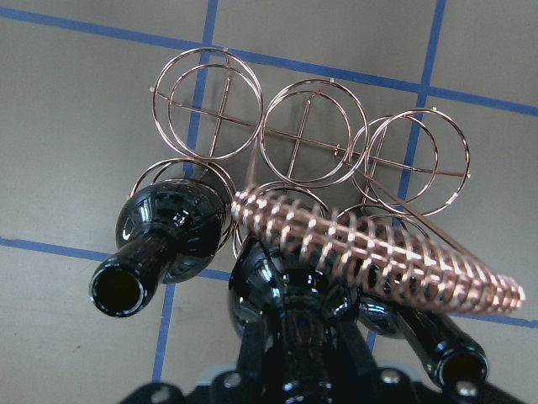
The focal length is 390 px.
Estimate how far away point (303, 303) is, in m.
0.166
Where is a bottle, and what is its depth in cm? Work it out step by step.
Location: (169, 226)
Edge pixels: (116, 232), (203, 269)
Size in pixels = √((203 - 116)² + (269 - 232)²) = 95 px
Real size ≈ 6.2 cm
Depth = focal length · real size / size in pixels = 390 · 6.2 / 95 = 25.5 cm
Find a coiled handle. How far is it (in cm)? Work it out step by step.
Location: (412, 271)
Edge pixels: (232, 207), (517, 307)
Size in pixels = √((517 - 232)² + (307 - 207)²) = 302 px
Real size ≈ 9.2 cm
Depth = focal length · real size / size in pixels = 390 · 9.2 / 302 = 11.9 cm
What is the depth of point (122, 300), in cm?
17.5
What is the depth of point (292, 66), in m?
0.409
